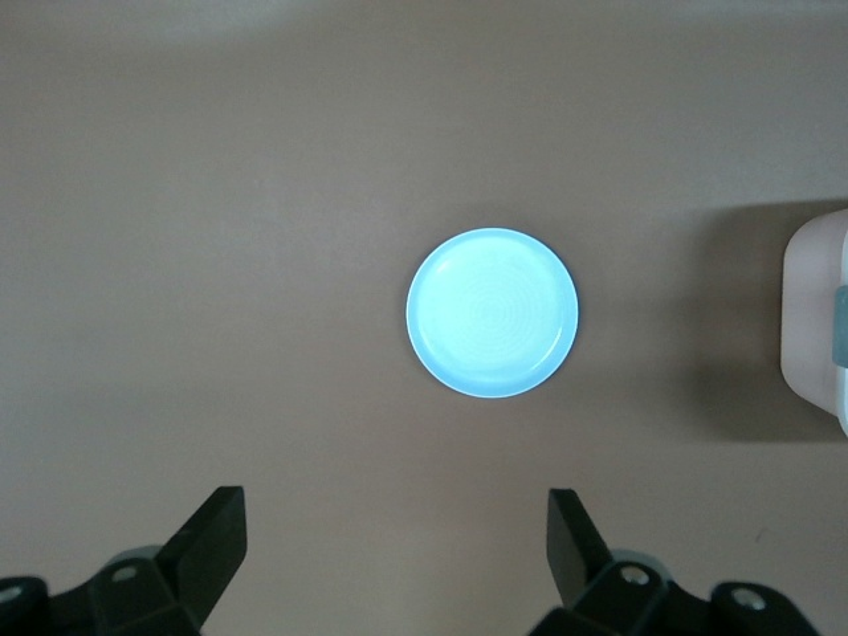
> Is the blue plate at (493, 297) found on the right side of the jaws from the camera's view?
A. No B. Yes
B. Yes
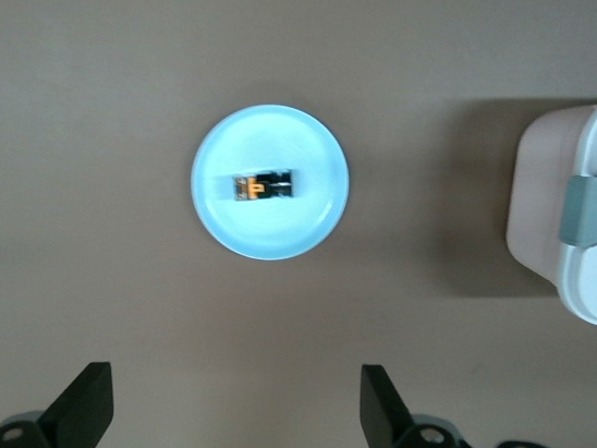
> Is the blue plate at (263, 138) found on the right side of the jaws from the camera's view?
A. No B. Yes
B. Yes
